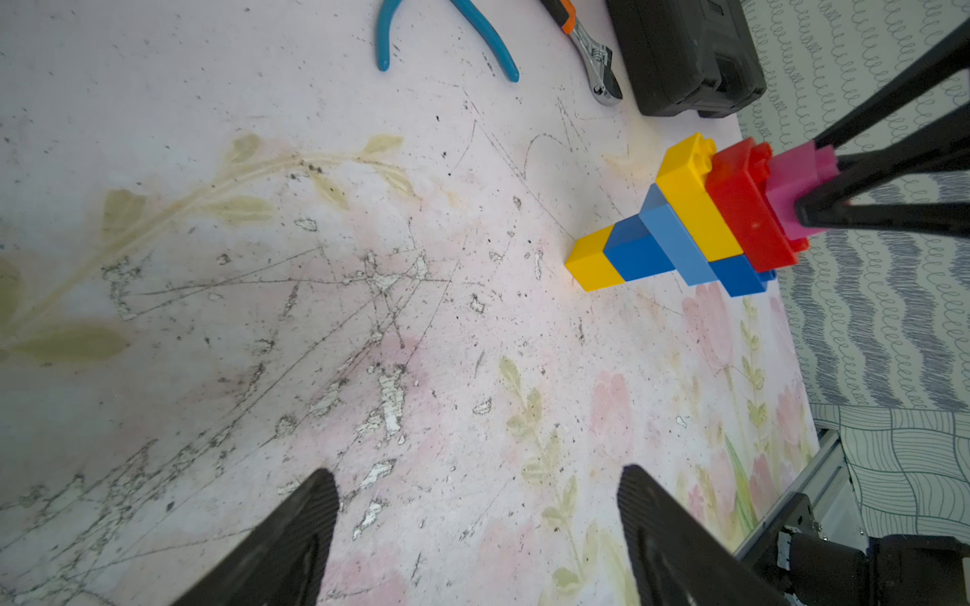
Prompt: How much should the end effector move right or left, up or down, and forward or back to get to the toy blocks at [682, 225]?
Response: 0.124 m right, then 0.030 m up, then 0.139 m forward

